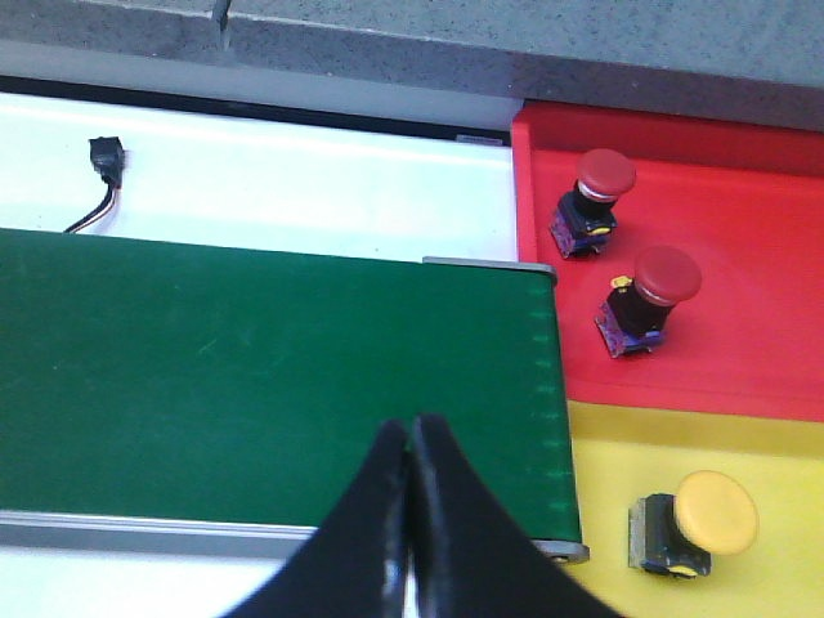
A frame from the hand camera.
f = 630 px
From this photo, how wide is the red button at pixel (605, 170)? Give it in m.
0.04 meters

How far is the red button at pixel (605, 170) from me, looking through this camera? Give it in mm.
405 millimeters

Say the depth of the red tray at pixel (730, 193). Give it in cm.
51 centimeters

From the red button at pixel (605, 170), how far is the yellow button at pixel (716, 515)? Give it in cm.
21 centimeters

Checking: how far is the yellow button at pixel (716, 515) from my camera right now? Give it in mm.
292 millimeters

